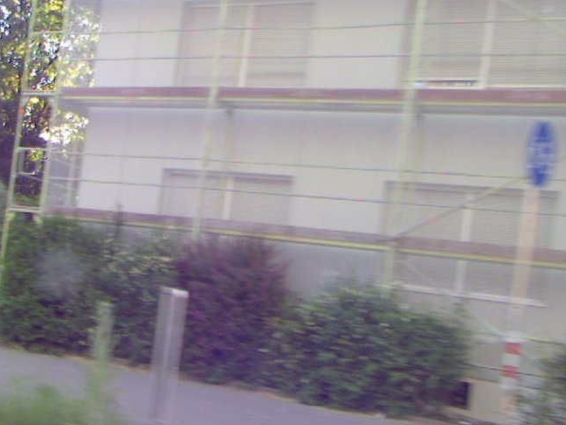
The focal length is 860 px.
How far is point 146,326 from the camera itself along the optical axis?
13536 millimetres

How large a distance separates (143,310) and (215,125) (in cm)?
317

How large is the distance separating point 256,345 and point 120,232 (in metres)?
3.41

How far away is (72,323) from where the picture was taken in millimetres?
13214

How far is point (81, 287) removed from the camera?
13.3 m

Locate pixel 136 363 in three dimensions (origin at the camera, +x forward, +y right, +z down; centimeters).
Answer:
(1285, -223, 221)

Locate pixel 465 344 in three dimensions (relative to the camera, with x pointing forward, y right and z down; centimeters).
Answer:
(1247, 252, 181)

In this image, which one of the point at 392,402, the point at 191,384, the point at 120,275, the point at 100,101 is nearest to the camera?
the point at 392,402

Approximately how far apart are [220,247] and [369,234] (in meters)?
2.25

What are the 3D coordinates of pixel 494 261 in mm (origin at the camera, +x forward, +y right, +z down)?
(11920, 2755, 655)

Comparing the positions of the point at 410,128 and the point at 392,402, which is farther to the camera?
the point at 410,128

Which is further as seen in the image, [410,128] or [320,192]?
[320,192]

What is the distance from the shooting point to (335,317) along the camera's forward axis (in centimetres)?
1189

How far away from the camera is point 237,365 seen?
12444 millimetres

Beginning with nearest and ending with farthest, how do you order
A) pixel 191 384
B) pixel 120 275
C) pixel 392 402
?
pixel 392 402, pixel 191 384, pixel 120 275

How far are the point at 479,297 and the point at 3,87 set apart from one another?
2653 centimetres

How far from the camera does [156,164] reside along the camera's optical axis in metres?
14.8

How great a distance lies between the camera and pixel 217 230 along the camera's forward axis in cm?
1337

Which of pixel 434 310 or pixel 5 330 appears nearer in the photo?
pixel 434 310

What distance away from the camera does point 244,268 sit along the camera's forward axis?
41.6 ft

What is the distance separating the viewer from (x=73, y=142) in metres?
14.6

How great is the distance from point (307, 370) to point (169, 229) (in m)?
3.34

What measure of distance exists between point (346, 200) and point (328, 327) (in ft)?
7.47
